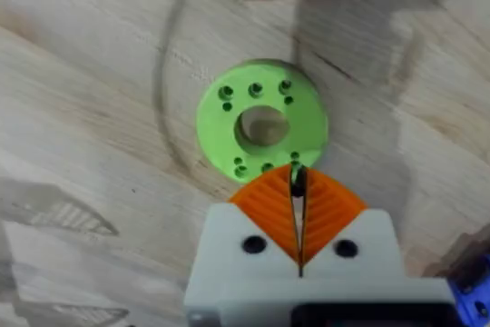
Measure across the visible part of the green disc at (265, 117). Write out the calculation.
Actual span ≈ 8.4 cm
Edge pixels: (198, 135), (320, 103)
Span in pixels = sqrt((320 - 198)^2 + (135 - 103)^2) = 126 px
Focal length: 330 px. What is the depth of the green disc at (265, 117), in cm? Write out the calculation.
Distance = focal length * actual span / span in pixels = 330 * 8.4 / 126 = 22.0 cm
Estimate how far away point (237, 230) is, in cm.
14.8
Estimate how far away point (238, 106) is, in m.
0.213
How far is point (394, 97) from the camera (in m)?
0.232
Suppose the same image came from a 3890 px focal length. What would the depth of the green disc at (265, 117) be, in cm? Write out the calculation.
Distance = focal length * actual span / span in pixels = 3890 * 8.4 / 126 = 259.3 cm
